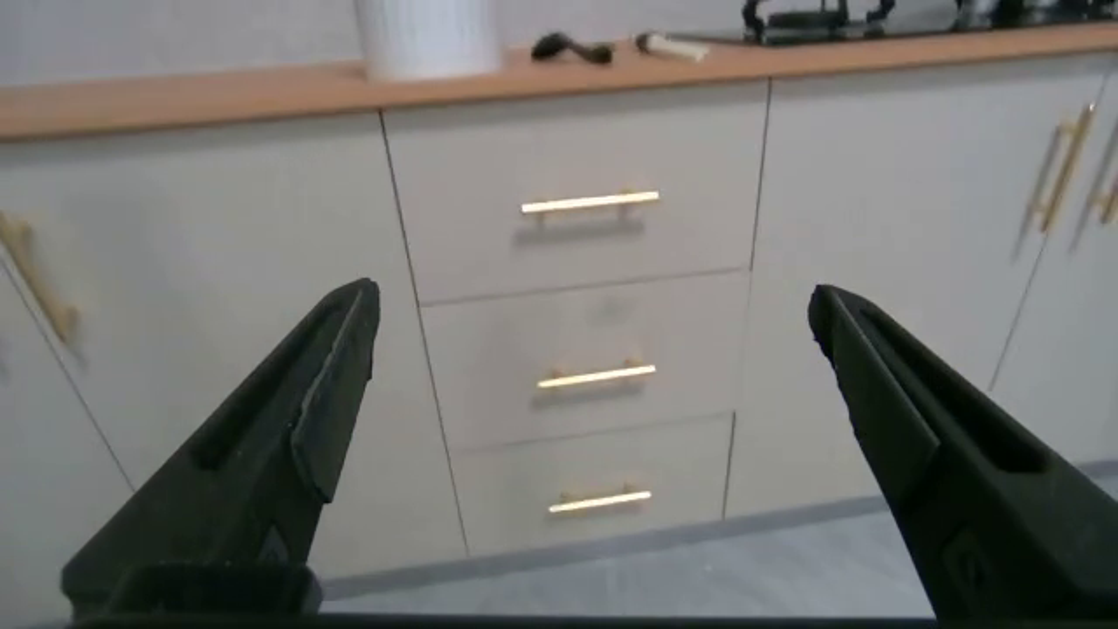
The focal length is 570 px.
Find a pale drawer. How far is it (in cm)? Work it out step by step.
Location: (666, 324)
Edge pixels: (435, 379), (739, 343)
Apparent span = sqrt((739 - 435)^2 + (379 - 343)^2) = 306 px
True span: about 41.0 cm
Distance = focal length * true span / apparent span = 570 * 41.0 / 306 = 76.4 cm
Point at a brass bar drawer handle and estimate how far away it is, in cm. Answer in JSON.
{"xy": [622, 200], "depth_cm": 64.5}
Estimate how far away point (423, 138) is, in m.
0.586
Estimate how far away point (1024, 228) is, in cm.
76.7
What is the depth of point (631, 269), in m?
0.700
